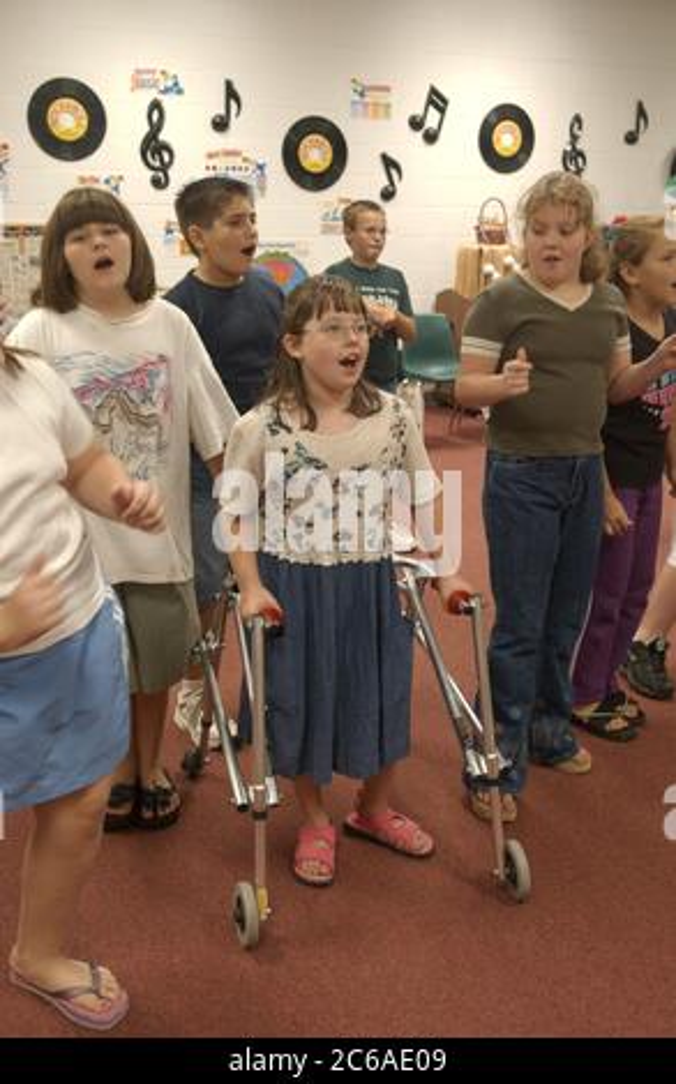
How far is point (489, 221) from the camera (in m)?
7.062
